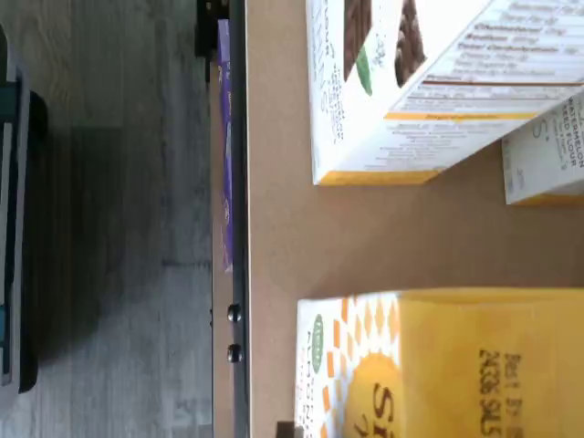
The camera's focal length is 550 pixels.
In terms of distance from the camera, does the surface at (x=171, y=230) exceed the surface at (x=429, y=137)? Yep.
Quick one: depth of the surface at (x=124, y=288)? 94.6 centimeters.
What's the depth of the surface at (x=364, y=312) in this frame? 13.3 centimeters.
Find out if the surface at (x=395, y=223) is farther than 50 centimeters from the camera Nope.
